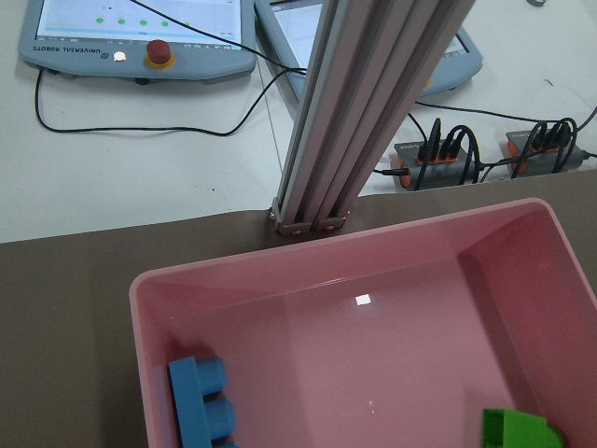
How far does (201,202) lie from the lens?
0.53m

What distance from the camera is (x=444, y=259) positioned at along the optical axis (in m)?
0.43

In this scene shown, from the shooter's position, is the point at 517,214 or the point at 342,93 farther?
the point at 517,214

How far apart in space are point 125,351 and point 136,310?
106 mm

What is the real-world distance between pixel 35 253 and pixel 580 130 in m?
0.76

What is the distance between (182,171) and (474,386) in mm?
403

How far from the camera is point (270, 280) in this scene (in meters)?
0.35

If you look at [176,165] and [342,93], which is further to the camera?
[176,165]

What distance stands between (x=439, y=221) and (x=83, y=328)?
29.8cm

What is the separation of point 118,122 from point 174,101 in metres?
0.08

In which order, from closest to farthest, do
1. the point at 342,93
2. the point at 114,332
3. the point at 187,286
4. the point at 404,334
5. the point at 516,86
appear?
the point at 342,93
the point at 187,286
the point at 114,332
the point at 404,334
the point at 516,86

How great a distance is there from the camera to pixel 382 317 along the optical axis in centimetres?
39.6

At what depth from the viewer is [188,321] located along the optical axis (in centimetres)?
36.9

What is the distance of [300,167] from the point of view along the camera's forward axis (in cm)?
30.2

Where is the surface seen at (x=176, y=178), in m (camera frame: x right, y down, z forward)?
(-0.152, -0.060, 0.541)

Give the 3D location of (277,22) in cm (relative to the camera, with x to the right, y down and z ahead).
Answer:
(-3.1, -29.4, 62.6)

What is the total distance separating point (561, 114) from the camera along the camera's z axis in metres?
0.68

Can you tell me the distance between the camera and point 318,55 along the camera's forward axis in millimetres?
235

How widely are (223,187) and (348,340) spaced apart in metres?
0.26

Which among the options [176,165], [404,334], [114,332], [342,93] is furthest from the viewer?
[176,165]

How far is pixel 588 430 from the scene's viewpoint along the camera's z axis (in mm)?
345

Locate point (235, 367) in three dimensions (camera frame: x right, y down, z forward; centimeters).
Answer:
(-5.3, 11.7, 36.0)

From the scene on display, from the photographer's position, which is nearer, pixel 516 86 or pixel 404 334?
pixel 404 334
